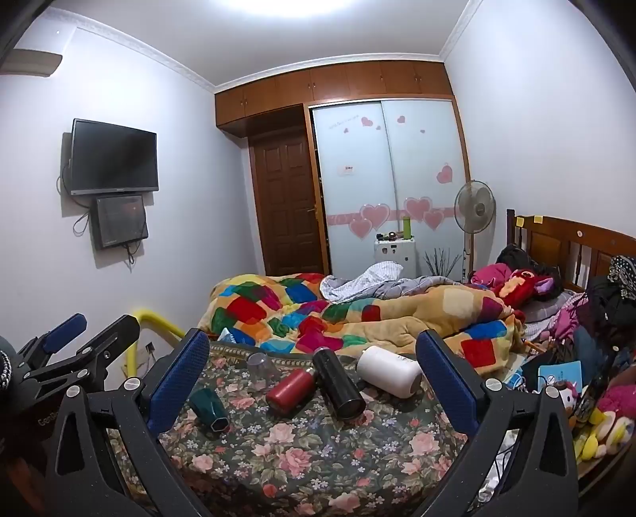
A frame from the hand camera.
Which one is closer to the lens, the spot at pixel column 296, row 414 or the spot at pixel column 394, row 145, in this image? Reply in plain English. Looks like the spot at pixel column 296, row 414.
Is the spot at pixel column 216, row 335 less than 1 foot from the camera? no
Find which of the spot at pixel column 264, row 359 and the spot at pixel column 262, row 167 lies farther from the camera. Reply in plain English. The farther one is the spot at pixel column 262, row 167.
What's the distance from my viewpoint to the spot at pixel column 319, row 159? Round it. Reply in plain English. About 7 feet.
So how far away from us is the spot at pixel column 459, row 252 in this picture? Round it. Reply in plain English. I'd say 7 feet.
